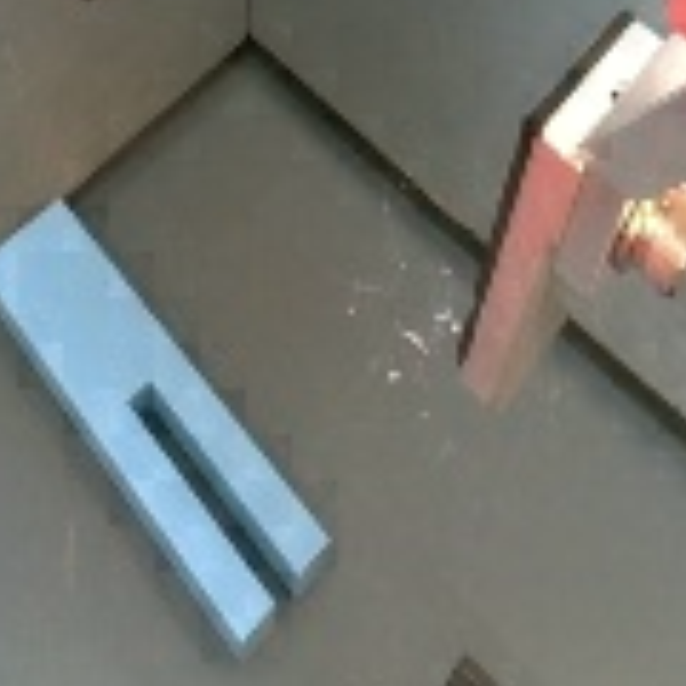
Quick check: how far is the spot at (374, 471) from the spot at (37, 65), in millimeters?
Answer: 177 mm
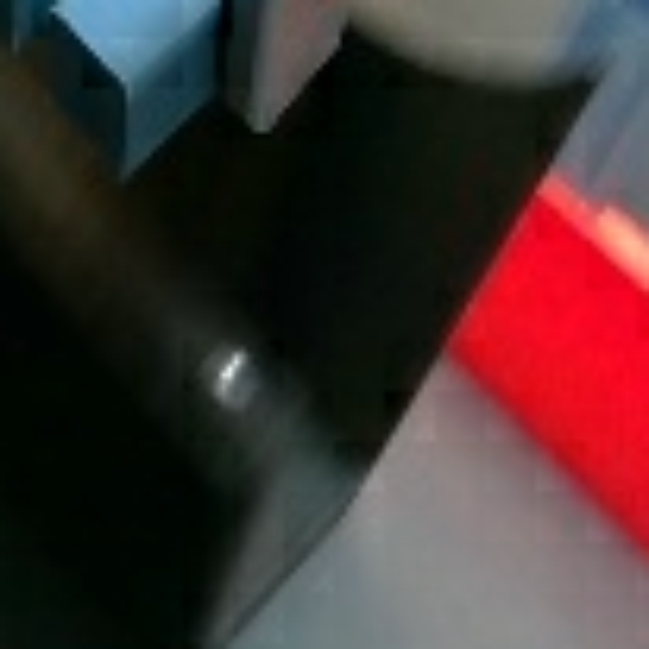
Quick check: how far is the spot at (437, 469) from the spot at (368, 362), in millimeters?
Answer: 69 mm
